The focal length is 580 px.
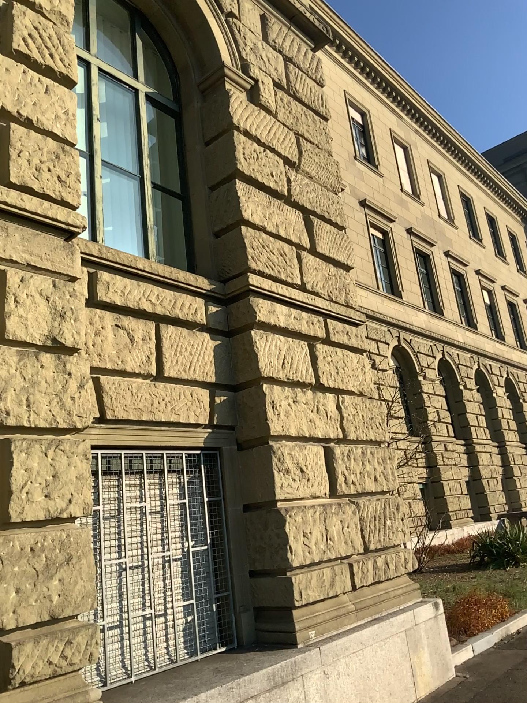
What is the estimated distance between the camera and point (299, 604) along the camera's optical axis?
15.4 ft

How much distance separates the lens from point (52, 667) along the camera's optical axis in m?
3.00

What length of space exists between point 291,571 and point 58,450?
7.40 feet

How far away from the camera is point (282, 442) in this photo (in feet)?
16.3

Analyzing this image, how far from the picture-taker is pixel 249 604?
4598 millimetres

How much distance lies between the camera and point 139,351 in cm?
450

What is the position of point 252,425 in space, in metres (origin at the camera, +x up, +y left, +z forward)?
(-0.69, 0.08, 4.97)

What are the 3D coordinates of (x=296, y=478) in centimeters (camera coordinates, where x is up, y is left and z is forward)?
(-113, -29, 495)

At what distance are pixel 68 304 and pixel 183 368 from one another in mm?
1376

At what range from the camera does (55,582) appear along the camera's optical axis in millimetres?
3086

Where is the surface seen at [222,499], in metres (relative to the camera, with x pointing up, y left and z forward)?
(-1.30, 0.33, 4.88)

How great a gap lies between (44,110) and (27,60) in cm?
37

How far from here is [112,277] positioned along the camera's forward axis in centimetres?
444

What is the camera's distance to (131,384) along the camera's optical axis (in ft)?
14.2

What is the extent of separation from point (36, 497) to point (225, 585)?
212cm

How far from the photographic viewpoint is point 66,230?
3848mm
